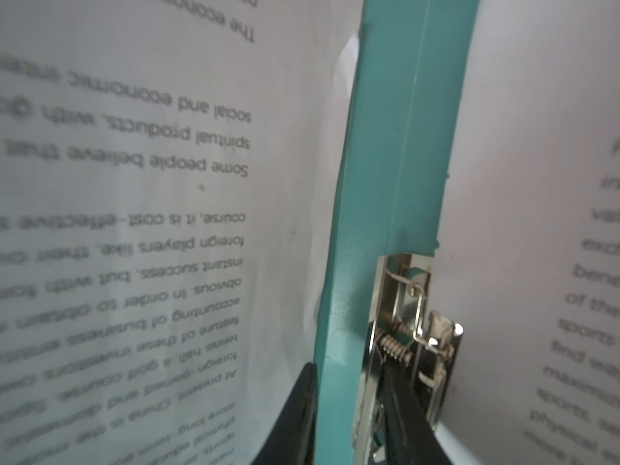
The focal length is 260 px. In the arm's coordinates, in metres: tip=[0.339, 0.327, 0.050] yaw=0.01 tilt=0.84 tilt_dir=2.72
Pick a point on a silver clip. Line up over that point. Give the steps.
Silver clip: pixel (416, 322)
Going straight down, the gripper lands at: (350, 369)
Error right in the image ~ 0.021 m
Error up in the image ~ 0.022 m
Image right, in the arm's axes = (cos(yaw), sin(yaw)) = (cos(0.01), sin(0.01)) = (1.000, 0.010)
Image up, in the arm's axes = (-sin(yaw), cos(yaw)) = (-0.010, 1.000)
Move = error right * image right + error up * image up = 0.021 * (1.000, 0.010) + 0.022 * (-0.010, 1.000) = (0.021, 0.022) m
Target = tip + move = (0.339, 0.327) + (0.021, 0.022) = (0.360, 0.349) m
Distance to move = sqrt(0.021**2 + 0.022**2) = 0.030 m
Lined up already (within 0.02 m)? 0.030 >= 0.02, so no
